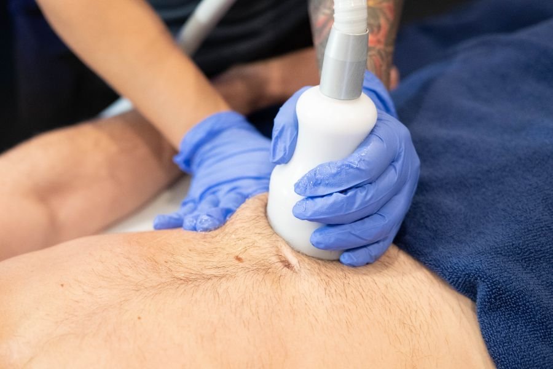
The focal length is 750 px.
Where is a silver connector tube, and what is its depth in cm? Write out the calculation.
Location: (344, 65)
Edges: (338, 99), (349, 34)
Size in pixels = √((349 - 338)² + (99 - 34)²) = 66 px
Physical size ≈ 4.7 cm
Distance from the camera = focal length × physical size / size in pixels = 750 × 4.7 / 66 = 53.4 cm
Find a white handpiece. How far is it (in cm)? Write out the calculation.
Location: (314, 150)
Edges: (284, 238), (339, 99)
Size in pixels = √((339 - 284)² + (238 - 99)²) = 149 px
Physical size ≈ 11.2 cm
Distance from the camera = focal length × physical size / size in pixels = 750 × 11.2 / 149 = 56.4 cm
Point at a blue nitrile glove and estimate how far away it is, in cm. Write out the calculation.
Location: (356, 182)
Edges: (361, 264), (367, 72)
Size in pixels = √((367 - 361)² + (264 - 72)²) = 192 px
Physical size ≈ 15.2 cm
Distance from the camera = focal length × physical size / size in pixels = 750 × 15.2 / 192 = 59.4 cm
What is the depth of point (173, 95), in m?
0.774
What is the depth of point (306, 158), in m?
0.567
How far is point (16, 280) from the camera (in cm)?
58.4
